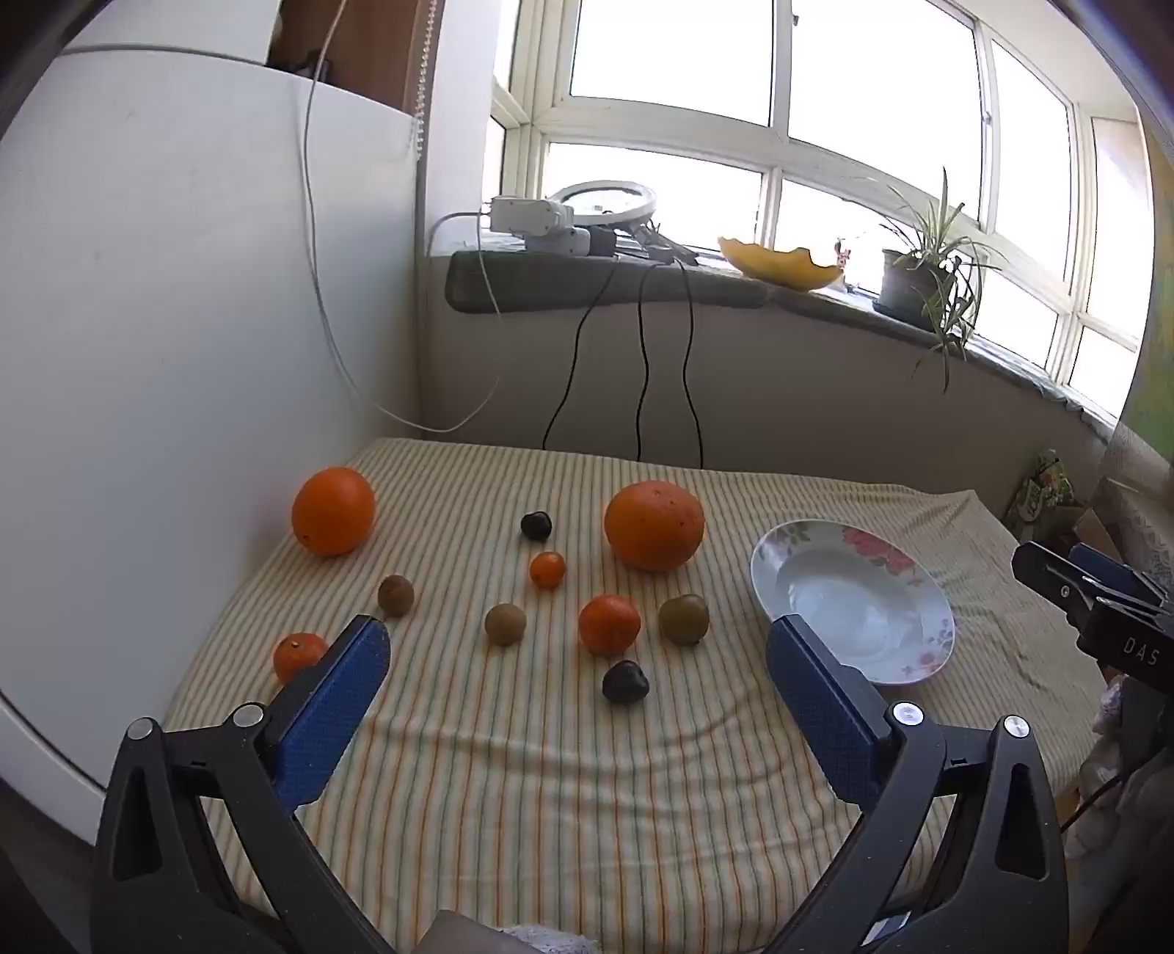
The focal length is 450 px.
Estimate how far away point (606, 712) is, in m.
0.232
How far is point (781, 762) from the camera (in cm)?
20.0
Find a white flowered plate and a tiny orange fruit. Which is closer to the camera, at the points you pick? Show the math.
White flowered plate: pixel (866, 597), depth: about 30.7 cm
Tiny orange fruit: pixel (609, 621), depth: about 25.6 cm
Depths: 25.6 < 30.7
Answer: tiny orange fruit
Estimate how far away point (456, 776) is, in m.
0.189
